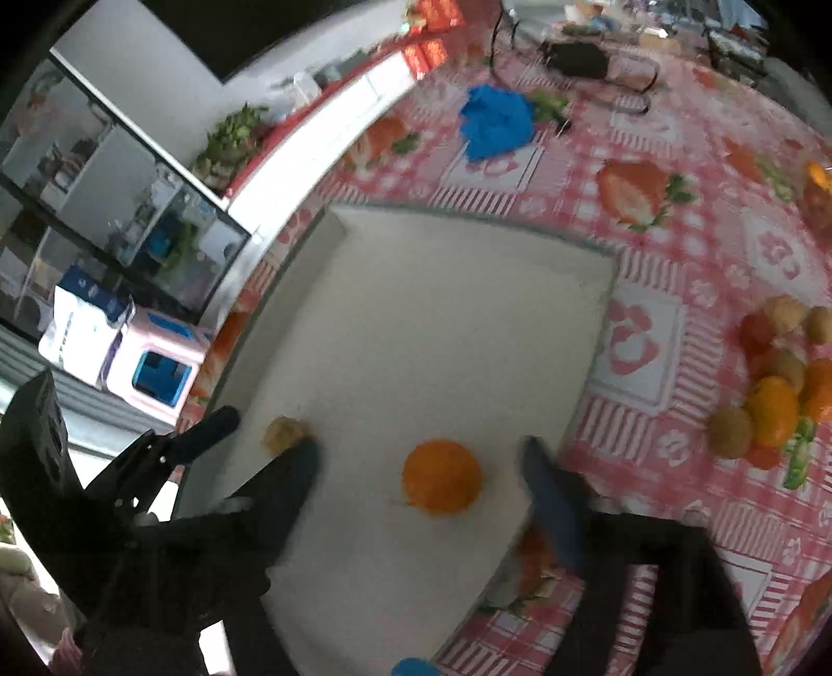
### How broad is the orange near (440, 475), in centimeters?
The physical width of the orange near (440, 475) comes out to 3.5 cm.

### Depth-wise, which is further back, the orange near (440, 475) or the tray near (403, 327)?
Depth comparison of the orange near (440, 475) and the tray near (403, 327): the farther is the tray.

